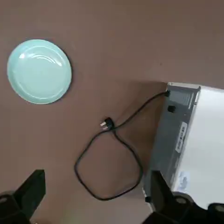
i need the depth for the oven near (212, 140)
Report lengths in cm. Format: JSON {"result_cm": 39.3}
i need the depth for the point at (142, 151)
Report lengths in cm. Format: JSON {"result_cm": 60.9}
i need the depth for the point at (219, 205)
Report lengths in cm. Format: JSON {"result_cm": 9.1}
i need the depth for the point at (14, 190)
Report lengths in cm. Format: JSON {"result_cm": 61.2}
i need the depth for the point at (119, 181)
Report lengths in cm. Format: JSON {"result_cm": 62.5}
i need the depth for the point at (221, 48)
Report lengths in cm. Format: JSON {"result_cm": 56.1}
